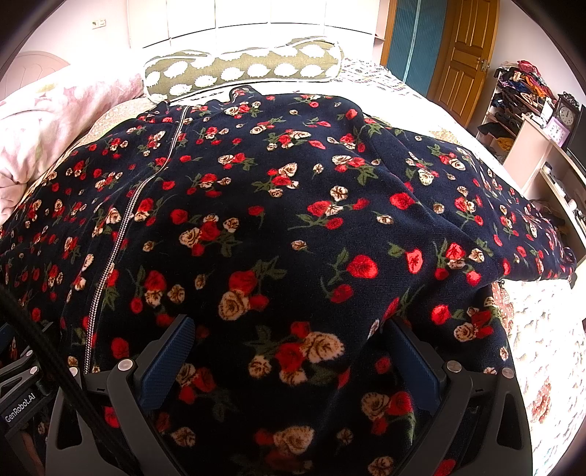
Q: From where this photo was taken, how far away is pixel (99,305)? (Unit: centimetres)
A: Somewhere near 10.5 centimetres.
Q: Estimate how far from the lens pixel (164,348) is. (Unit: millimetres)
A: Around 77 millimetres.
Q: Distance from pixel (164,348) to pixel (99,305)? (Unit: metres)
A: Best guess: 0.078 metres.
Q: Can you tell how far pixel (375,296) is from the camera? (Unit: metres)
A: I'd estimate 0.100 metres.
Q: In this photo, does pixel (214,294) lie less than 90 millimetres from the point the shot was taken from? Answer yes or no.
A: no
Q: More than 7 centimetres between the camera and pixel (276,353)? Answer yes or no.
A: yes
